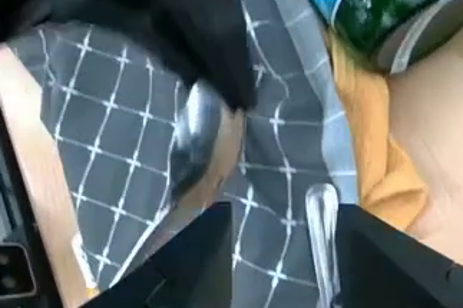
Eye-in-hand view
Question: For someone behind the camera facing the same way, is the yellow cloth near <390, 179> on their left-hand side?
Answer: no

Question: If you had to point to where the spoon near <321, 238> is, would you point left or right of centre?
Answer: right

